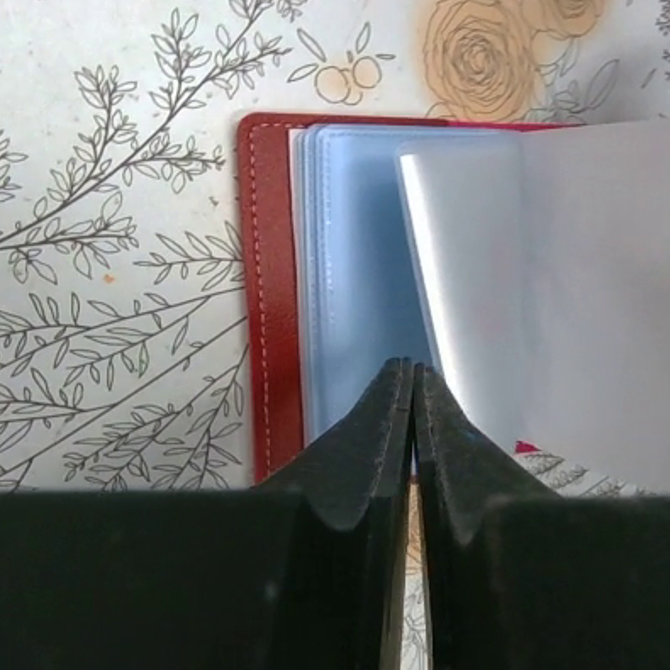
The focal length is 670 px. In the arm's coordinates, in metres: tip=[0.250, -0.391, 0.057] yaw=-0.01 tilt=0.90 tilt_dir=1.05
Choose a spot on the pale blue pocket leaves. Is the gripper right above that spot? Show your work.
Pale blue pocket leaves: at (346, 250)
Where the gripper would land: (353, 355)
Offset right in the picture ≈ -0.002 m
Offset up in the picture ≈ 0.027 m
Picture right, in the arm's axes = (cos(yaw), sin(yaw)) = (cos(-0.01), sin(-0.01)) = (1.000, -0.010)
Picture up, in the arm's axes = (-sin(yaw), cos(yaw)) = (0.010, 1.000)
Move = offset right · picture right + offset up · picture up = -0.002 · (1.000, -0.010) + 0.027 · (0.010, 1.000) = (-0.002, 0.027) m
Target = tip + move = (0.250, -0.391) + (-0.002, 0.027) = (0.248, -0.364) m
Distance to move = √((-0.002)² + 0.027²) = 0.027 m
Lined up (within 0.02 m)? 0.027 ≥ 0.02, so no
